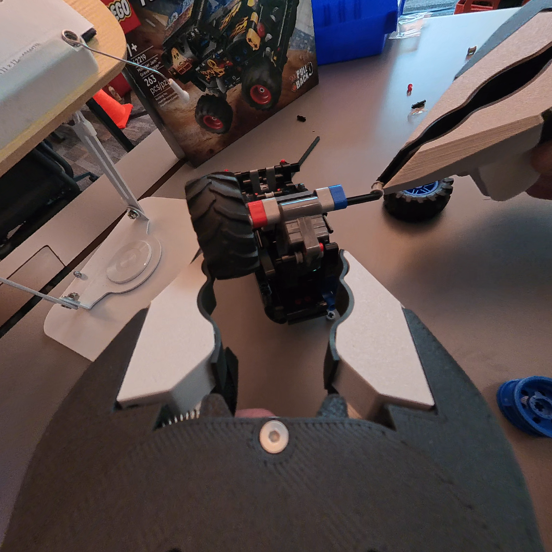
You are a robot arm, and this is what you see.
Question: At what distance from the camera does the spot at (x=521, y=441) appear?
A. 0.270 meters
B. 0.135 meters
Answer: B.

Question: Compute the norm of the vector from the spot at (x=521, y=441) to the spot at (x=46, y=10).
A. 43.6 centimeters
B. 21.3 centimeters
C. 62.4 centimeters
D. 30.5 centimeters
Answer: A.

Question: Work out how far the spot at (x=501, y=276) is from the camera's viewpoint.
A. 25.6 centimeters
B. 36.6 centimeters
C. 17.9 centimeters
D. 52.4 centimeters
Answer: C.

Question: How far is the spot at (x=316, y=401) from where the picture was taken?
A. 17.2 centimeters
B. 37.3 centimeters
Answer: A.

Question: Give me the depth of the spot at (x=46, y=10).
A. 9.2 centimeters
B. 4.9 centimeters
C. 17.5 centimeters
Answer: C.

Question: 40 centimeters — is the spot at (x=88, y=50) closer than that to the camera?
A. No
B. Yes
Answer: B.

